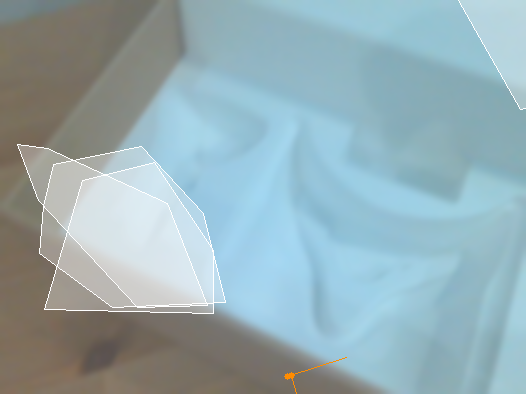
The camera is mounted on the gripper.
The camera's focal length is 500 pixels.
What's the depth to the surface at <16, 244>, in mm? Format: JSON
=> {"estimate_mm": 448}
